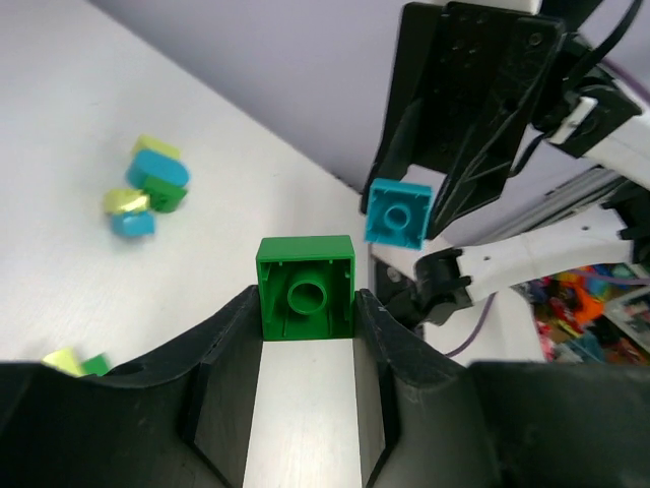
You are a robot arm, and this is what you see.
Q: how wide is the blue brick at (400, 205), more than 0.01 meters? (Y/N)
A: Y.
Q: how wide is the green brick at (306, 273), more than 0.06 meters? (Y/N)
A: N.
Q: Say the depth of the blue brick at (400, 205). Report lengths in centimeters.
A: 20.3 centimeters.
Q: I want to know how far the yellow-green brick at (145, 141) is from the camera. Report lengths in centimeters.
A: 45.2 centimeters.
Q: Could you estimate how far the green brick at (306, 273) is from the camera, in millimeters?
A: 133 millimeters.
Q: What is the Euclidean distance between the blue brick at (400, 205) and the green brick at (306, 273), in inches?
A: 3.5 inches.
